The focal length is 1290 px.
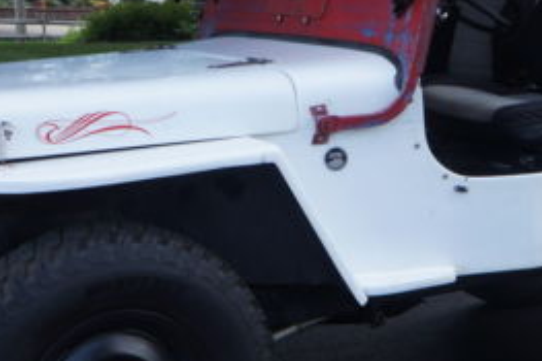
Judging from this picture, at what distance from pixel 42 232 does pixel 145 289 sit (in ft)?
1.26

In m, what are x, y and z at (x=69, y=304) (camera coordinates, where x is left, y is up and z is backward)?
(0.51, -0.31, -3.31)

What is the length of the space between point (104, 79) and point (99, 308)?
73cm

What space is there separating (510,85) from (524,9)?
36 cm

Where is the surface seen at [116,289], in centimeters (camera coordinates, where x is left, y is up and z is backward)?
(40, -28, -336)

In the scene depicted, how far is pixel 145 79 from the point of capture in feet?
12.2

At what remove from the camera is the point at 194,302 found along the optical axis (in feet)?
11.4

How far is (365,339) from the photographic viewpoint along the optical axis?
561cm

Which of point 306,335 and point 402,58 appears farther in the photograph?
point 306,335

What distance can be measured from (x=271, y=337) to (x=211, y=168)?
1.70ft

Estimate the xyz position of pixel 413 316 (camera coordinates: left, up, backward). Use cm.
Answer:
(-65, -63, -594)

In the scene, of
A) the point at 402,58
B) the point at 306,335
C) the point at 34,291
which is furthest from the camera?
the point at 306,335

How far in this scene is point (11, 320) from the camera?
3242 mm

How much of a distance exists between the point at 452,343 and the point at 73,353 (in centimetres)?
244

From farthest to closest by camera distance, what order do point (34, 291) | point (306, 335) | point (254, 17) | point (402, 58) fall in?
point (306, 335)
point (254, 17)
point (402, 58)
point (34, 291)

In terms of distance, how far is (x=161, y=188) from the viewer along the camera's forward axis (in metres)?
3.69

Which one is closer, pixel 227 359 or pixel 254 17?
pixel 227 359

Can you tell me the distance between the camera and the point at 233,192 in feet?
12.3

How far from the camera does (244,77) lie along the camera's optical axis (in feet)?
12.2

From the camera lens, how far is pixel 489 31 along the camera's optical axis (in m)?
5.07

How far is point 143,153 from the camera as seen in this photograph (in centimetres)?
350

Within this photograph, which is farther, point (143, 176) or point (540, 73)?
point (540, 73)

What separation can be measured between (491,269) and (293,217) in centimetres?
69
